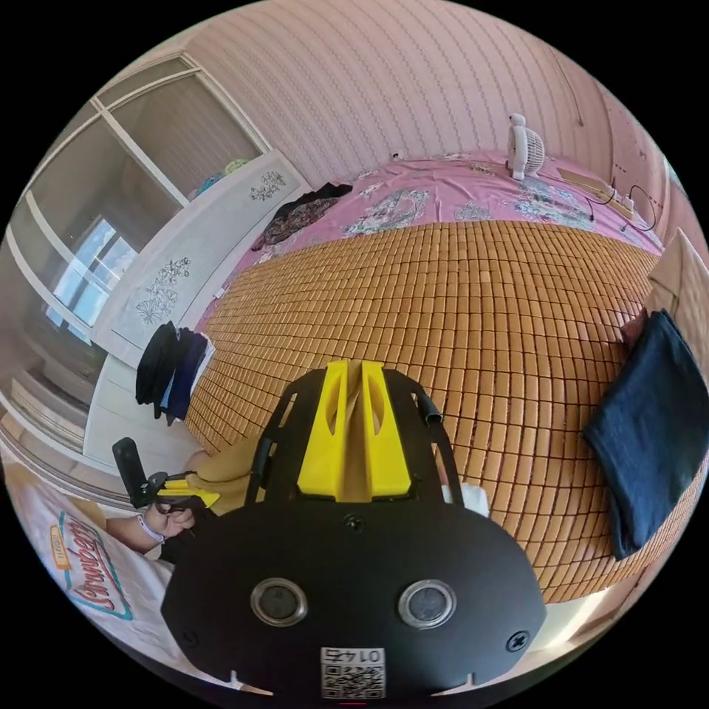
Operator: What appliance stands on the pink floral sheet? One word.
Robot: Fan
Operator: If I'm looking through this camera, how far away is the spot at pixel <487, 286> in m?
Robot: 0.318 metres.
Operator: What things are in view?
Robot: A bed with a tiled mat, a pink floral sheet, a white fan, folded dark clothes, glass-paned windows, and a person holding a gripper.
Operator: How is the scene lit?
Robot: Bright, natural daylight
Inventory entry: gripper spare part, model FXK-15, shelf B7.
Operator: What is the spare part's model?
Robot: FXK-15
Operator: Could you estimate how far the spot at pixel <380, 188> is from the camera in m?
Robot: 0.770 metres.
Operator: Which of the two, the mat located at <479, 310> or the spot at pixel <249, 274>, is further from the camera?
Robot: The spot at pixel <249, 274>.
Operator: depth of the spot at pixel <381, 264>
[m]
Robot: 0.466 metres.
